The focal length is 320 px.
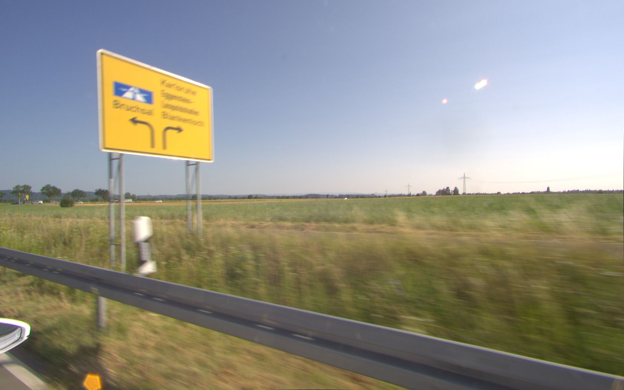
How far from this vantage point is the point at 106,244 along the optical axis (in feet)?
26.3

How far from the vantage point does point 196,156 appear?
7.41m

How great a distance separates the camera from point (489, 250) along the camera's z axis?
15.1 ft

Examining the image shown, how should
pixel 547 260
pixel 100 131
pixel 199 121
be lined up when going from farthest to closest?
1. pixel 199 121
2. pixel 100 131
3. pixel 547 260

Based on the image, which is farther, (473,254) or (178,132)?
(178,132)

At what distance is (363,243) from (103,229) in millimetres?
8224

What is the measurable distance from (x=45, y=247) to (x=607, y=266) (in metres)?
12.6

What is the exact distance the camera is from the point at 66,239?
10016 millimetres

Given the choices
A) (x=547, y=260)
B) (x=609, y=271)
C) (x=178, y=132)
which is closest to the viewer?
(x=609, y=271)

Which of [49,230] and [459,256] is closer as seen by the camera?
[459,256]

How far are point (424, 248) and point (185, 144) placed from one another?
544cm

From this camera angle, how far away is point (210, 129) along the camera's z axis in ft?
25.4

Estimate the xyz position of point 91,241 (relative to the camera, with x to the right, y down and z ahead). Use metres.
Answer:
(-6.34, 1.11, 9.15)

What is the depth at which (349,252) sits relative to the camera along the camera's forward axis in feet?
17.4

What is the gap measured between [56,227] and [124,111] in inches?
327

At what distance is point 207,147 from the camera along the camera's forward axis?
7.66 m

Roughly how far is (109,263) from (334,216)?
22.7ft

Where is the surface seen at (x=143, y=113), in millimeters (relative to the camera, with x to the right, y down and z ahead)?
(-3369, -1681, 6349)

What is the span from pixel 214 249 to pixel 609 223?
947cm

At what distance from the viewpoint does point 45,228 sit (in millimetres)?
11743

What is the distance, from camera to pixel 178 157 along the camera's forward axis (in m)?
7.03

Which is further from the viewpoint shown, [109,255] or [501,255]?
[109,255]

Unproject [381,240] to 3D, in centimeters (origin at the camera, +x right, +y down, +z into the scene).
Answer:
(121, 67, 562)
